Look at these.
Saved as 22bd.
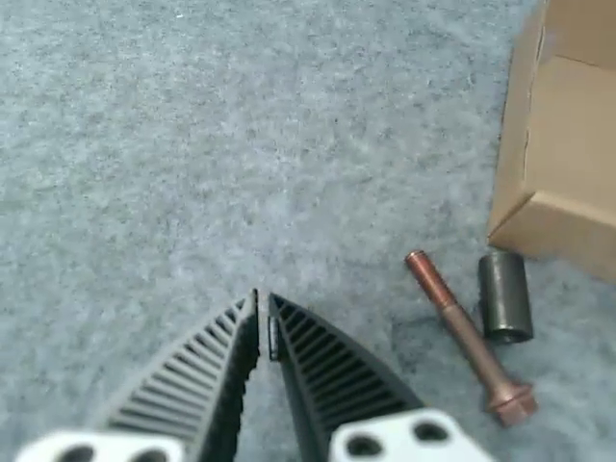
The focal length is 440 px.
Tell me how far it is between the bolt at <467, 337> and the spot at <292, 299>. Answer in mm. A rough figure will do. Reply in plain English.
The 3D distance between the bolt at <467, 337> and the spot at <292, 299> comes to 70 mm.
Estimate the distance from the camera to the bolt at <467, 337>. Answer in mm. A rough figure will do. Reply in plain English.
Measured from the camera, the bolt at <467, 337> is 168 mm away.
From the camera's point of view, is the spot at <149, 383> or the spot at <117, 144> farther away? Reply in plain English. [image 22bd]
From the camera's viewpoint, the farther of the spot at <117, 144> and the spot at <149, 383> is the spot at <117, 144>.
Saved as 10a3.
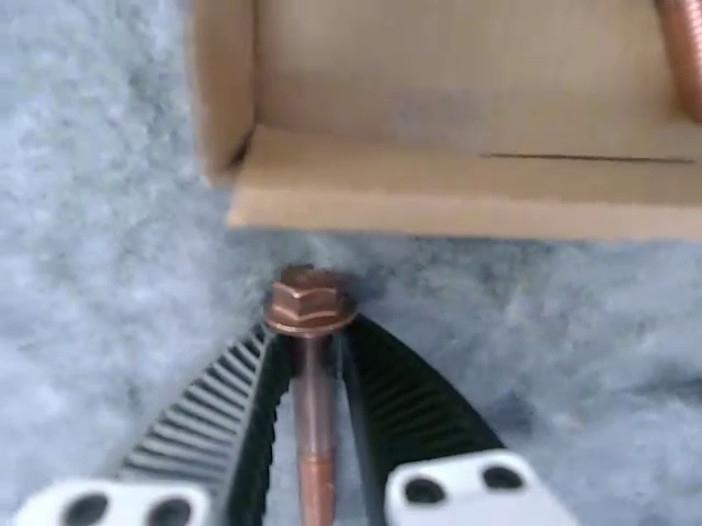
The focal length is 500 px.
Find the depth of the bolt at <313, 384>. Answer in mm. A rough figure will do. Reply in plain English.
The bolt at <313, 384> lies at roughly 119 mm from the camera.
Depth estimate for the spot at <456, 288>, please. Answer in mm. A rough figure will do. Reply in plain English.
Seen from the camera, the spot at <456, 288> lies at a depth of 123 mm.
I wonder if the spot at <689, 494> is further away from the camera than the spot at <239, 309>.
yes
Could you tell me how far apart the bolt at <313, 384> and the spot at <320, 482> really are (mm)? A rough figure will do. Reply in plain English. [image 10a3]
In the real scene, the bolt at <313, 384> and the spot at <320, 482> are separated by 32 mm, point to point.
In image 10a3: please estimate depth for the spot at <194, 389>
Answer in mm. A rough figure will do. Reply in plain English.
The camera is separated from the spot at <194, 389> by 95 mm.
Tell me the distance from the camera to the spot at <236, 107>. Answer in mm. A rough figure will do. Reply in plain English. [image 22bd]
The range from the camera to the spot at <236, 107> is 226 mm.
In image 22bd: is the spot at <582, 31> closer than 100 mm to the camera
no
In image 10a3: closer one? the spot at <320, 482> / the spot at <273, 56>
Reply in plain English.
Between the spot at <320, 482> and the spot at <273, 56>, the lens is nearest to the spot at <273, 56>.
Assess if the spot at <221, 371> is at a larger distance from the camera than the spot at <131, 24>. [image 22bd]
no
